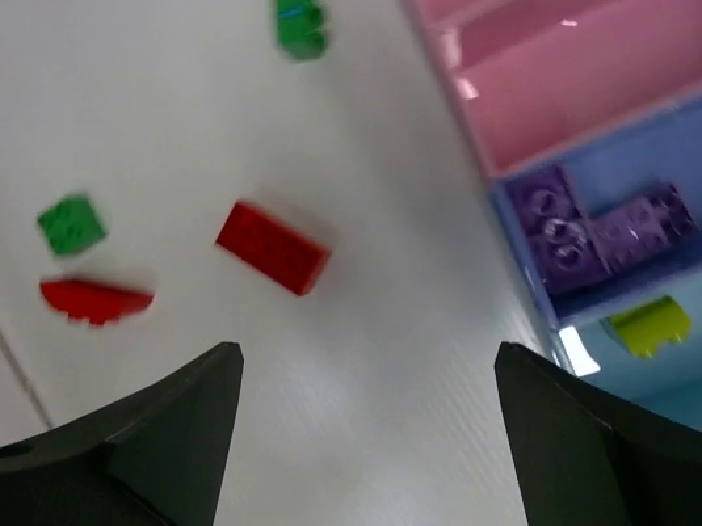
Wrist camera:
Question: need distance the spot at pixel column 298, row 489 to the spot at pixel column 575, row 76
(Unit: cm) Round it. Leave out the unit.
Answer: 31

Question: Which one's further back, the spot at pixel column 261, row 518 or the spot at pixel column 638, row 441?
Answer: spot at pixel column 261, row 518

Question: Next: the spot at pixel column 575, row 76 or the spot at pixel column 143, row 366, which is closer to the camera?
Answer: spot at pixel column 575, row 76

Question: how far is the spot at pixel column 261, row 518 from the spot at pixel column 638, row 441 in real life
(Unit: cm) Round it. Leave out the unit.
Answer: 33

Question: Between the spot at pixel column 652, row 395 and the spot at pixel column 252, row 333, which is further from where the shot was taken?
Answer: spot at pixel column 252, row 333

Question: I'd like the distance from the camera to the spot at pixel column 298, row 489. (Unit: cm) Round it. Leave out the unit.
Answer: 34

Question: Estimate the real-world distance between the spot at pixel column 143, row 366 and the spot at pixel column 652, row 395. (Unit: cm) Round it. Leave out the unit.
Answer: 33

